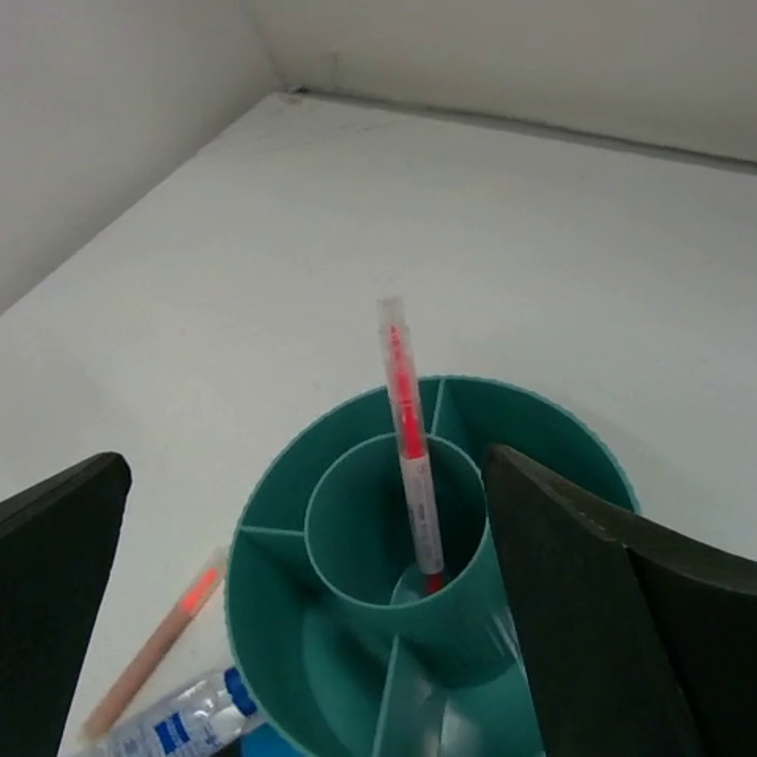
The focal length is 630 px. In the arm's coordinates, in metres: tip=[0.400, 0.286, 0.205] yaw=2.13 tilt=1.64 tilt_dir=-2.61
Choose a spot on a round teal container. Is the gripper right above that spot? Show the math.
Round teal container: pixel (363, 666)
Where the gripper would land: (457, 691)
Offset right in the image ≈ -0.033 m
Offset up in the image ≈ 0.004 m
Image right, in the arm's axes = (cos(yaw), sin(yaw)) = (cos(2.13), sin(2.13)) = (-0.531, 0.848)
Image up, in the arm's axes = (-sin(yaw), cos(yaw)) = (-0.848, -0.531)
Move = offset right * image right + offset up * image up = -0.033 * (-0.531, 0.848) + 0.004 * (-0.848, -0.531) = (0.014, -0.030) m
Target = tip + move = (0.400, 0.286) + (0.014, -0.030) = (0.414, 0.256) m
Length of the move = sqrt(0.014^2 + (-0.030)^2) = 0.033 m
Lined up (within 0.02 m)? 0.033 >= 0.02, so no
